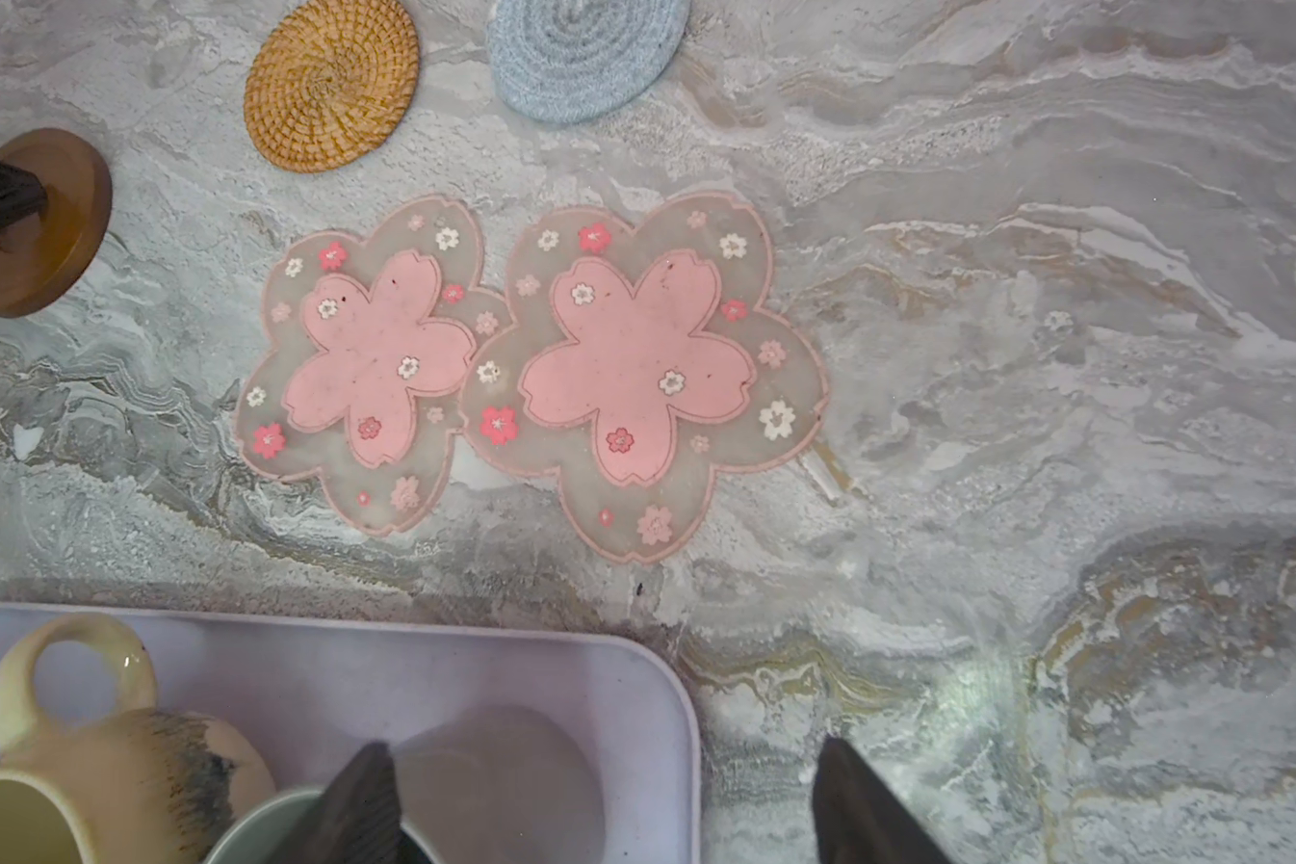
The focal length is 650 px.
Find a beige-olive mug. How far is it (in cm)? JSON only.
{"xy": [103, 804], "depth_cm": 20.0}
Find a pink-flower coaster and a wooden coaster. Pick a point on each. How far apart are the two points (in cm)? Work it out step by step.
Pink-flower coaster: at (641, 383), depth ≈ 27.9 cm
Wooden coaster: at (334, 70), depth ≈ 35.8 cm
Offset in the image plane ≈ 23.1 cm
Depth offset = 35.8 - 27.9 = 7.9 cm
Straight-line distance = sqrt(offset in the image plane^2 + depth offset^2) = sqrt(23.1^2 + 7.9^2) = 24.4 cm
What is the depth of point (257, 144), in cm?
35.8
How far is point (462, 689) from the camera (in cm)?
26.5
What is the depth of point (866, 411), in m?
0.26
